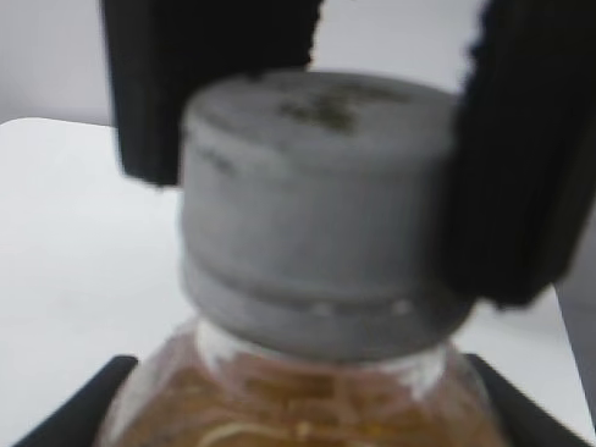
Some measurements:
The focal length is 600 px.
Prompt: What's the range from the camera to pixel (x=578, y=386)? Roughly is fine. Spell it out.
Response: Thirteen inches

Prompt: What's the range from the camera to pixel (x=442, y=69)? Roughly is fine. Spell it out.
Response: Twenty-four inches

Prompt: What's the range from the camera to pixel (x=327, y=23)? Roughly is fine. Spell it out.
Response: Twenty-five inches

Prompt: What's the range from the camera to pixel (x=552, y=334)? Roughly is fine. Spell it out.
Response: Fifteen inches

